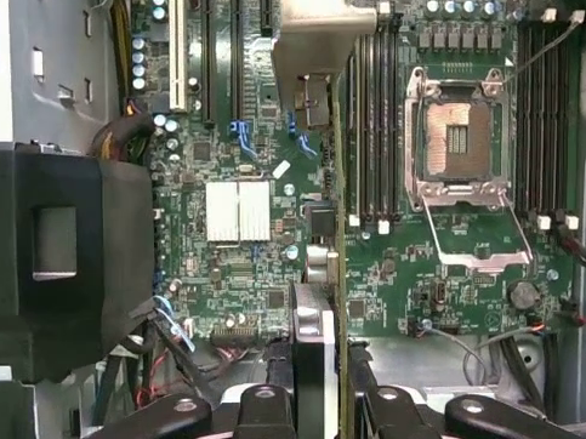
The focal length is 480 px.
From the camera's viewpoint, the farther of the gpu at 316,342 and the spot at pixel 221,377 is the spot at pixel 221,377.
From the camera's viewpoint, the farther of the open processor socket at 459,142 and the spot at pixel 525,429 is the open processor socket at 459,142.
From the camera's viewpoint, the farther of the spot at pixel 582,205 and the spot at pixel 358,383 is the spot at pixel 582,205.
